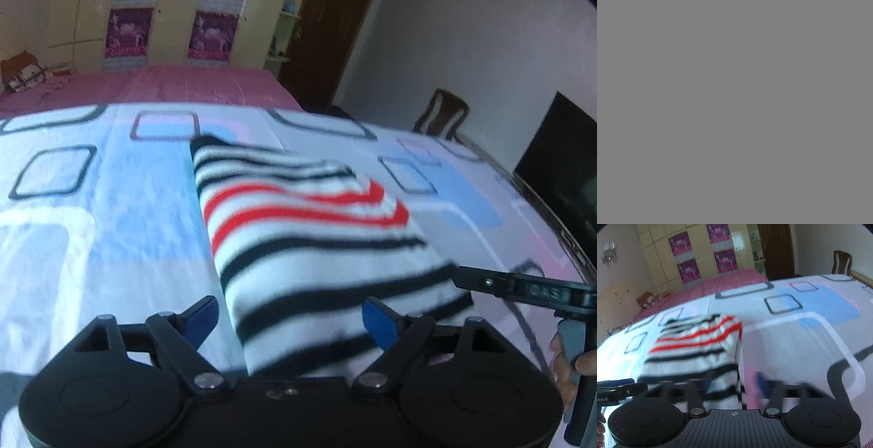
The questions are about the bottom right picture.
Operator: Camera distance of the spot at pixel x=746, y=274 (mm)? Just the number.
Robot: 1553
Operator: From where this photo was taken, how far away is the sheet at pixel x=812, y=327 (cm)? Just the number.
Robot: 27.1
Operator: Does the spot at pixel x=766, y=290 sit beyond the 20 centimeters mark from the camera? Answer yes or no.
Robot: yes
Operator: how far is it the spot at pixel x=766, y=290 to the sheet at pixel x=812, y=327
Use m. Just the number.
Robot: 0.275
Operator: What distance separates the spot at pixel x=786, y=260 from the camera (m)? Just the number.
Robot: 2.541
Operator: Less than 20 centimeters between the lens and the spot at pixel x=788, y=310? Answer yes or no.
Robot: no
